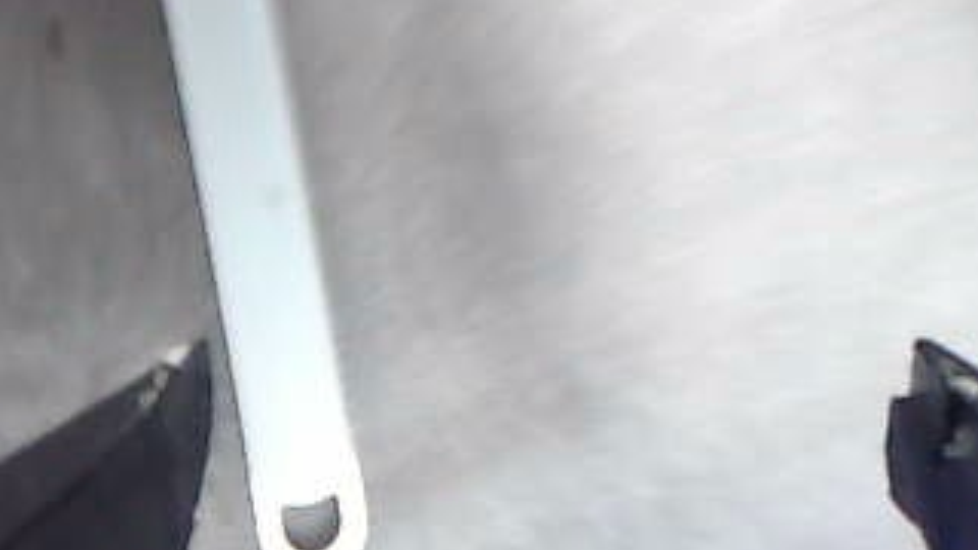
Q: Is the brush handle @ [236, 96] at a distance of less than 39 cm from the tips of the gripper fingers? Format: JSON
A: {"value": true}
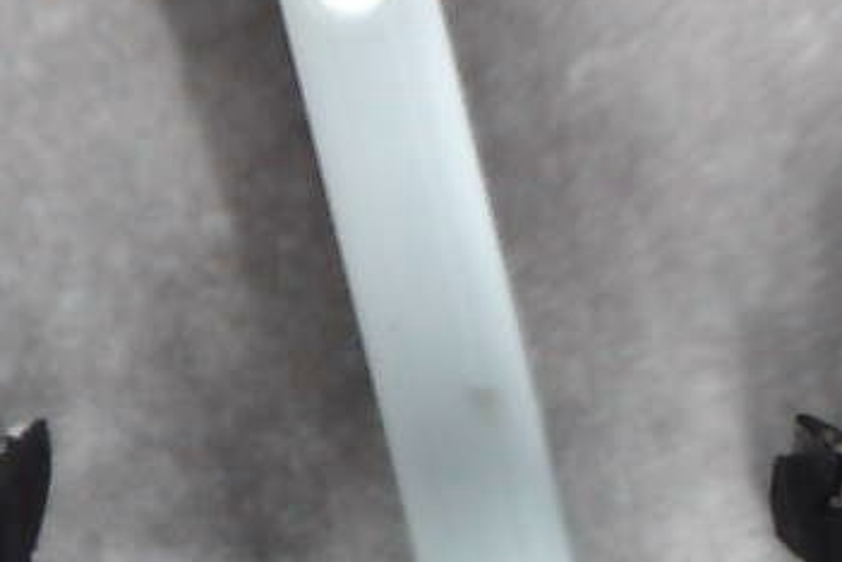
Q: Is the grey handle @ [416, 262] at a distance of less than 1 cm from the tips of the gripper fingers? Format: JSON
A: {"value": false}
